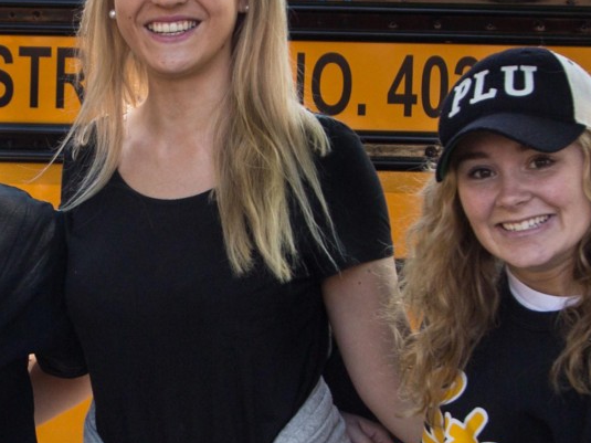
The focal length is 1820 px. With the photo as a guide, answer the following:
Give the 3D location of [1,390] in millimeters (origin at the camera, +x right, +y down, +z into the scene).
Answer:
(-375, 216, 2295)

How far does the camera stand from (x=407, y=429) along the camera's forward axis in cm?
246

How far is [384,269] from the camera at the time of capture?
2458 millimetres

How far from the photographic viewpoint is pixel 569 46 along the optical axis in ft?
13.8

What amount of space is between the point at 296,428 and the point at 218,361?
5.7 inches

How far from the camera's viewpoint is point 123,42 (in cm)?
251

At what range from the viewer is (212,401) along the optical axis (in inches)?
91.9

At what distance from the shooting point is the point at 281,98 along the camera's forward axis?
7.84ft

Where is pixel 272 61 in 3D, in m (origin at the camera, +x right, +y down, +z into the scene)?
(-0.03, -0.21, 2.41)

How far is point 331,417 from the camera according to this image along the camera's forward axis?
2420 millimetres

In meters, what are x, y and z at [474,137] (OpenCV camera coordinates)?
(0.23, -0.11, 2.40)

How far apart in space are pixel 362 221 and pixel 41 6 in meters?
1.84

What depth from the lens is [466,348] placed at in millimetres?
2394

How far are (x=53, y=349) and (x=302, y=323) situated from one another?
0.33 m

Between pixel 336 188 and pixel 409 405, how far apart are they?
11.9 inches

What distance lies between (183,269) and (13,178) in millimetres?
1920

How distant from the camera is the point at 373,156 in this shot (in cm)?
423
